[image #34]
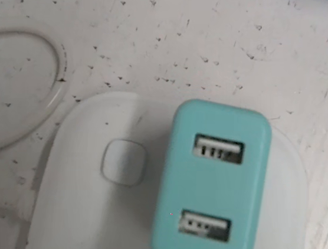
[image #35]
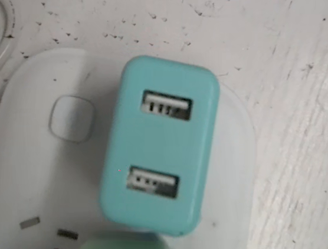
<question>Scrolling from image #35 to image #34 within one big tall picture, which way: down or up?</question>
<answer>up</answer>
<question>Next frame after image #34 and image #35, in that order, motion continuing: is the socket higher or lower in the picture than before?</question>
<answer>higher</answer>
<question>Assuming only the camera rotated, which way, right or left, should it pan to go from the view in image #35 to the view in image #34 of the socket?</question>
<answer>left</answer>
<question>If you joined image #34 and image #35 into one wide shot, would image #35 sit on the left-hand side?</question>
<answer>no</answer>
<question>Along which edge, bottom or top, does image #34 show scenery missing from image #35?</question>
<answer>top</answer>
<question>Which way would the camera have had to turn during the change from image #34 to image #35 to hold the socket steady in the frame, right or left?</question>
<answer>left</answer>
